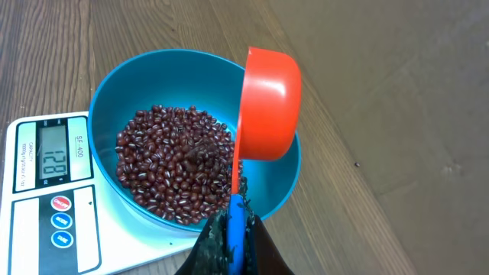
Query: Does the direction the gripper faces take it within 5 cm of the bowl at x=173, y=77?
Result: nope
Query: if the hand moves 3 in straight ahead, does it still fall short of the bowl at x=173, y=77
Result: yep
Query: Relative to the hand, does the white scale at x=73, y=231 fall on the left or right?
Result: Pretty sure it's left.
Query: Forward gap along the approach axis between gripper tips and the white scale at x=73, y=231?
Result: The white scale at x=73, y=231: 2.8 in.
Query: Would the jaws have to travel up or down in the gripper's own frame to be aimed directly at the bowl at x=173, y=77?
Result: Go up.
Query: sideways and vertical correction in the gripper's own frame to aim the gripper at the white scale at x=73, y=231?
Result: Shift 5.2 in left and 3.1 in down.
